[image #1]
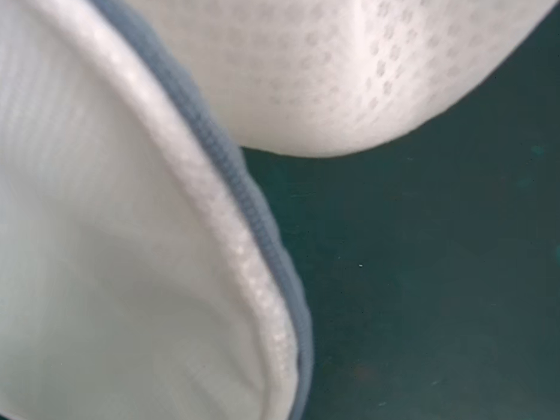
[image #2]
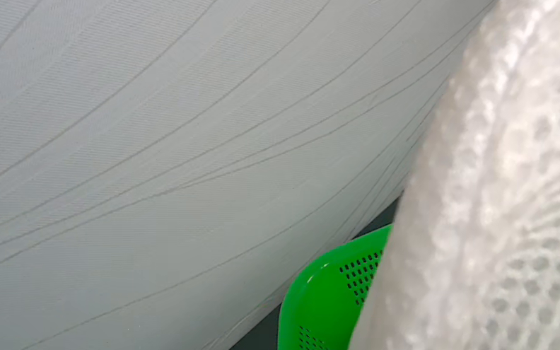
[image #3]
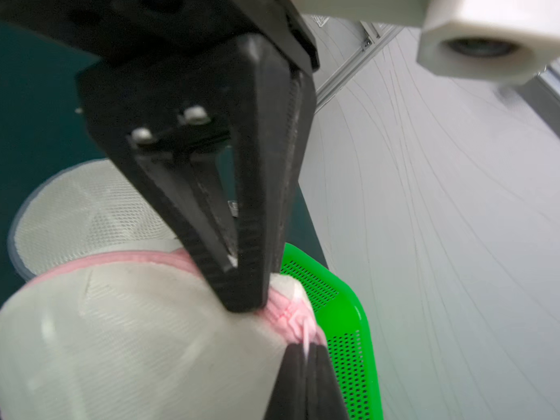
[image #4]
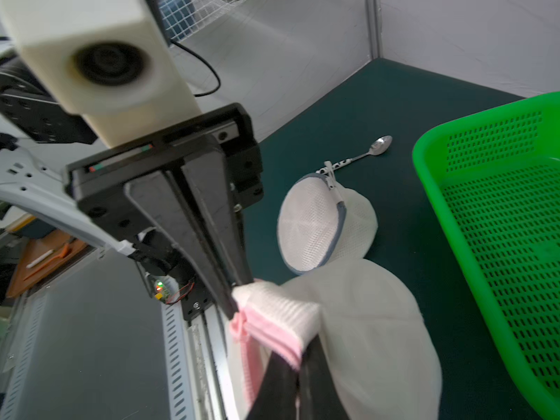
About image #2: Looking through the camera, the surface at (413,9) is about 62 centimeters away.
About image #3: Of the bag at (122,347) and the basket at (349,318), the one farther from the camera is the basket.
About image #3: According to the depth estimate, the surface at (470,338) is 49 centimeters from the camera.
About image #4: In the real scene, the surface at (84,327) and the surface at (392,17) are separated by 108 centimeters, point to point.
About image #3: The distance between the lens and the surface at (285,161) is 9 centimeters.
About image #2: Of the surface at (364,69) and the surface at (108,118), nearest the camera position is the surface at (108,118).
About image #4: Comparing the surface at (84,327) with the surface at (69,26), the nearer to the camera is the surface at (69,26).
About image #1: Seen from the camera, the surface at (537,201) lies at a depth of 30 centimeters.
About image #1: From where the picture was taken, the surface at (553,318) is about 26 centimeters away.
